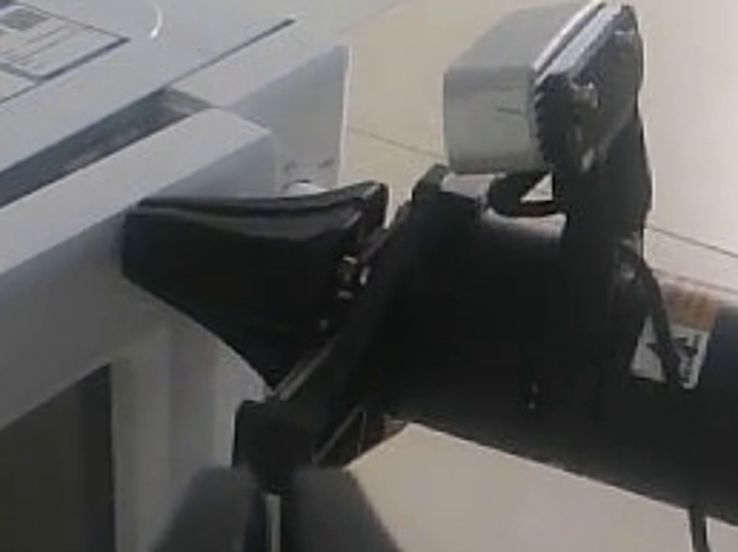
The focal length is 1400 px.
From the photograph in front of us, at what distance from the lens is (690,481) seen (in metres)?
0.411

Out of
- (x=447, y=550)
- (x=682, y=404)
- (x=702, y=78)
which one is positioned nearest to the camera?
(x=682, y=404)

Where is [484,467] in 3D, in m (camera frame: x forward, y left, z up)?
(0.704, -0.057, -0.095)

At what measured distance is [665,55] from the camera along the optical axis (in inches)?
45.25

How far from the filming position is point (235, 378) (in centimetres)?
47.0

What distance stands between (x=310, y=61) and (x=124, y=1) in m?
0.081

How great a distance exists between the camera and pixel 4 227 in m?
0.384

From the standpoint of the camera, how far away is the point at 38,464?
41.8cm

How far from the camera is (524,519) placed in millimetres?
676

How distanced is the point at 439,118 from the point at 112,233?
65.4cm

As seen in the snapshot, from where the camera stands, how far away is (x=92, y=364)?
0.412 meters

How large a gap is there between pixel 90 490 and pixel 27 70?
14.5cm

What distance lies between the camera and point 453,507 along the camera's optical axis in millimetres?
679

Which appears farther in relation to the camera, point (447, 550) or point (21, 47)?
point (447, 550)

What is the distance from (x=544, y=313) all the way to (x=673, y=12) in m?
0.886

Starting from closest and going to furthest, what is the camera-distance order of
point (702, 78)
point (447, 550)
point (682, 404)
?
point (682, 404)
point (447, 550)
point (702, 78)

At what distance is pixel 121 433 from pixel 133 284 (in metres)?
0.065

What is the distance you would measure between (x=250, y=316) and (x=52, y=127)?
10.2 centimetres

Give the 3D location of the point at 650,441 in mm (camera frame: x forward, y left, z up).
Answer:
(407, -80, -47)

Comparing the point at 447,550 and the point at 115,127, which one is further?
the point at 447,550

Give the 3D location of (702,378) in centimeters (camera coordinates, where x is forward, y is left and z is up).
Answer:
(40.2, -9.3, -2.9)

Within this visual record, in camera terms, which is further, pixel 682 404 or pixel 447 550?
pixel 447 550

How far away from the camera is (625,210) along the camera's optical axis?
1.314ft
